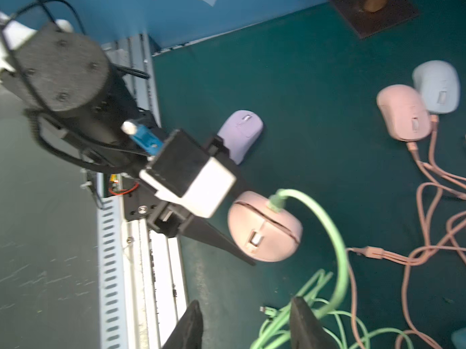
**Where is the mouse seen at column 266, row 232 left-right relative to the gripper fingers, and how far, in inches?**
Right by 0.8 inches.

**Given the gripper's current pointing direction, how far ahead of the fingertips is the mouse seen at column 266, row 232?
[A] 3.4 inches
[B] 2.0 inches**
[A] 3.4 inches

